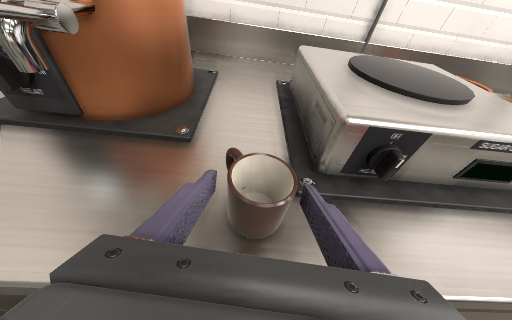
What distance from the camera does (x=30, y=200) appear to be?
8.15 inches

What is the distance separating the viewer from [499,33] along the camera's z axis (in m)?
0.618

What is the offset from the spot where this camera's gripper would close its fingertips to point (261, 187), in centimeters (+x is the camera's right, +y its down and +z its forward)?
(0.4, 0.5, 3.1)

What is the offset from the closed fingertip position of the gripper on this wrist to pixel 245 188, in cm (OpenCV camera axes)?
(-1.6, 0.6, 2.9)

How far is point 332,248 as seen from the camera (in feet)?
0.392

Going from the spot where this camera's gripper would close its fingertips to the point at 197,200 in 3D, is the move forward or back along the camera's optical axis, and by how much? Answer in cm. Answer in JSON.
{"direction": "back", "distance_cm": 6.9}

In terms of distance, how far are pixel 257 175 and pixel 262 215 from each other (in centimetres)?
6.5

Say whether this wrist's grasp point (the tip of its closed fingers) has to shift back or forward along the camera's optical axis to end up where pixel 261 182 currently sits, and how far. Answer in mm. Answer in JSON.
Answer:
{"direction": "forward", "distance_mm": 26}

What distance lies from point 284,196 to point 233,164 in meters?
0.068

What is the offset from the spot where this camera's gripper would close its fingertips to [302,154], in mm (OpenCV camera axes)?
(71, -39, 97)

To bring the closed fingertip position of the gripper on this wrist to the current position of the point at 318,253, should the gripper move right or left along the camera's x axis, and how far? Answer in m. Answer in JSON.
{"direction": "right", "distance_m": 0.064}

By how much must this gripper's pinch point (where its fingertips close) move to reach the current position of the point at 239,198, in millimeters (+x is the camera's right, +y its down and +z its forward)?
(-17, 3, -46)

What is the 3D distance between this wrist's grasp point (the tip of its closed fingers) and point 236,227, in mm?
49

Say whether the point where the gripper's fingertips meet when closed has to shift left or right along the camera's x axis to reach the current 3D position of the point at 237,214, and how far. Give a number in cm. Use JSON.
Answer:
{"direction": "left", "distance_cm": 2.1}

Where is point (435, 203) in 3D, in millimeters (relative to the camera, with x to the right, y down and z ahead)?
(252, 61, 264)

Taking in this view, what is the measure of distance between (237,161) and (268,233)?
8.4 centimetres

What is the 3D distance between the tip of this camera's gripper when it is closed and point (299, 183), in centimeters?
7.6

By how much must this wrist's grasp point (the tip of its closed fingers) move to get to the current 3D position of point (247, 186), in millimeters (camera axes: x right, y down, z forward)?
(-14, 3, 28)

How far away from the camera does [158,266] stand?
0.062 meters

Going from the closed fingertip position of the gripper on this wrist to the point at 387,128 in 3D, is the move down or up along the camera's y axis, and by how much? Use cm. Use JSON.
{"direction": "up", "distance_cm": 6.5}
